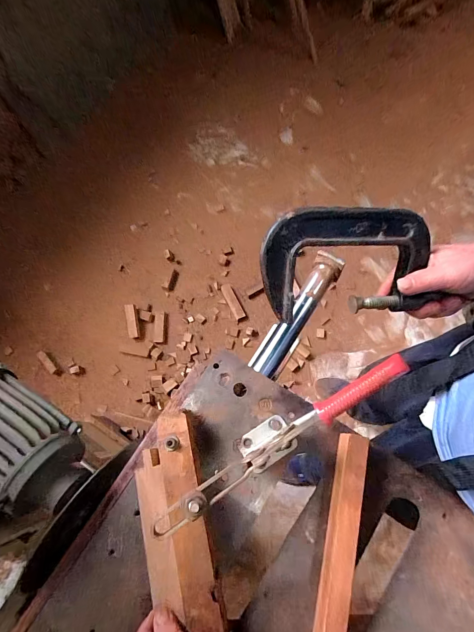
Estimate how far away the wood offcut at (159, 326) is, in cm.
132.8
